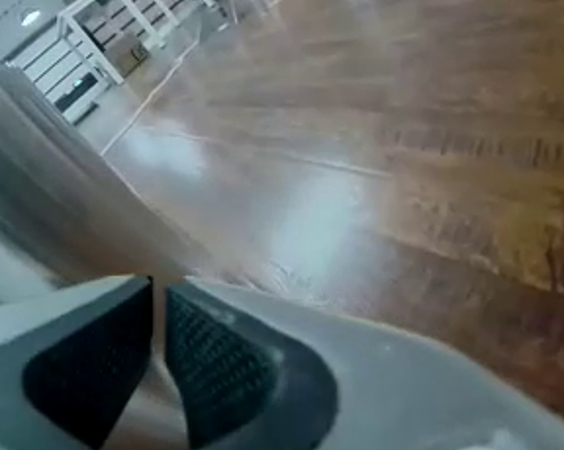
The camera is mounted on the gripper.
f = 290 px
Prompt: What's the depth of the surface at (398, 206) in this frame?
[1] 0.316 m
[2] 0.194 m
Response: [1] 0.316 m

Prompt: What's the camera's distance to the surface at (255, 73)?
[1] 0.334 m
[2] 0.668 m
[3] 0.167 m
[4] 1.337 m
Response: [2] 0.668 m

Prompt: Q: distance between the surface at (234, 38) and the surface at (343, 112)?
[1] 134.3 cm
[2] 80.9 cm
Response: [2] 80.9 cm

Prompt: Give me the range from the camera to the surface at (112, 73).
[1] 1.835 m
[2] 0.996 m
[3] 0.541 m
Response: [1] 1.835 m

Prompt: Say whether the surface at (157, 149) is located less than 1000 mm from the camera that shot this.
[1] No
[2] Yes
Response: [2] Yes

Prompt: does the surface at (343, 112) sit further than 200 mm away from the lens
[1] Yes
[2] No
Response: [1] Yes

